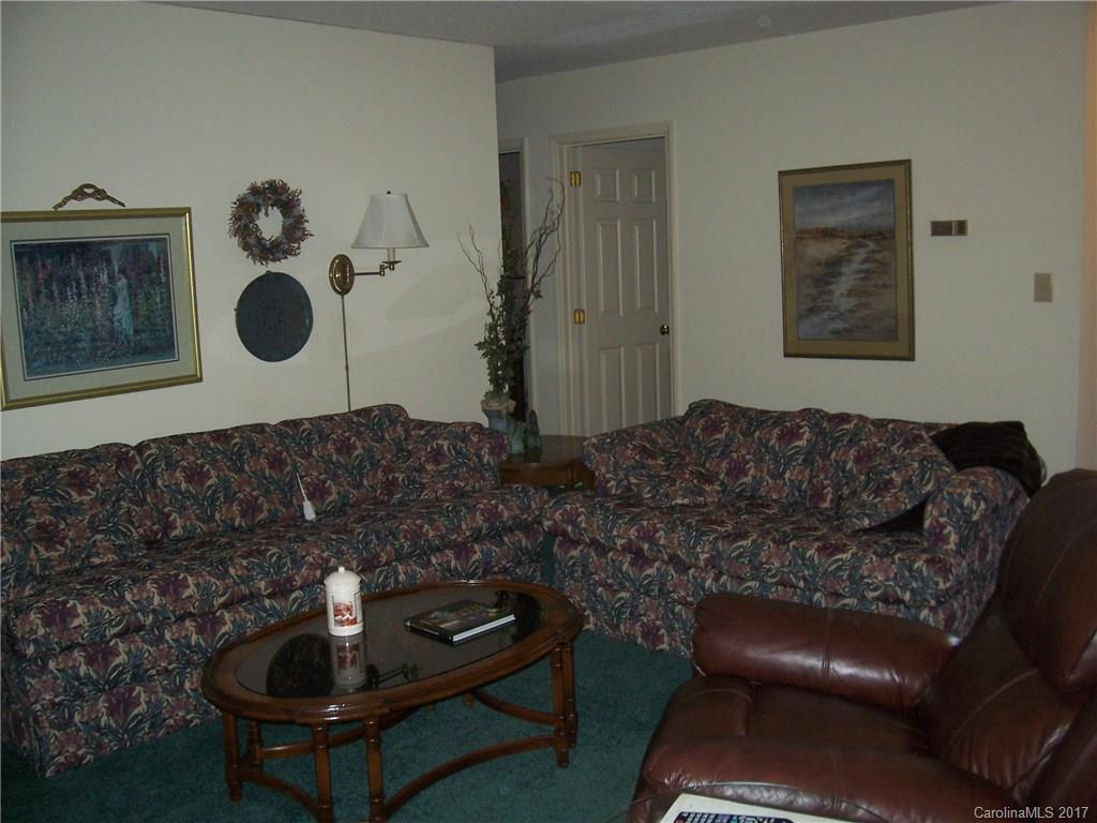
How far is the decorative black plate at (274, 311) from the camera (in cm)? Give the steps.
Opposite edges: (274, 271), (274, 363)
True size ≈ 38.8 cm
Size in the image = 363 − 271 = 92 px
Focal length ≈ 1080 px
Depth = focal length × true size ÷ size in the image = 1080 × 38.8 ÷ 92 = 455.5 cm
